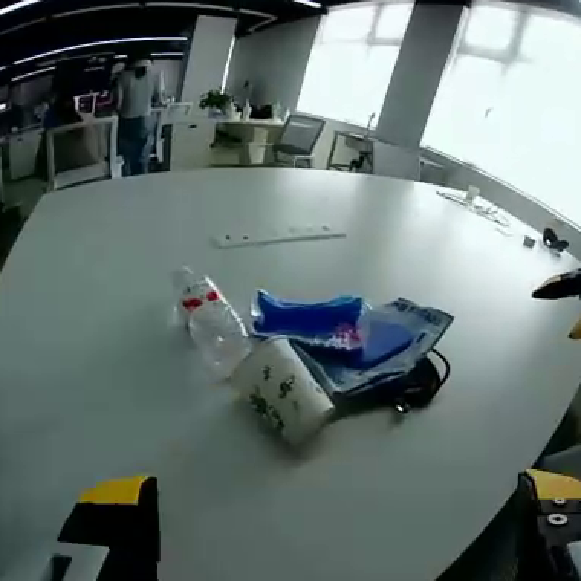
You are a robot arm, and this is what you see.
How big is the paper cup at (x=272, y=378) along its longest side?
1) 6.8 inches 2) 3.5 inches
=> 2
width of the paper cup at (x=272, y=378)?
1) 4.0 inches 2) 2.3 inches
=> 2
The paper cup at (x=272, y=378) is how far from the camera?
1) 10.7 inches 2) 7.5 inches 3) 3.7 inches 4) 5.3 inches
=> 1
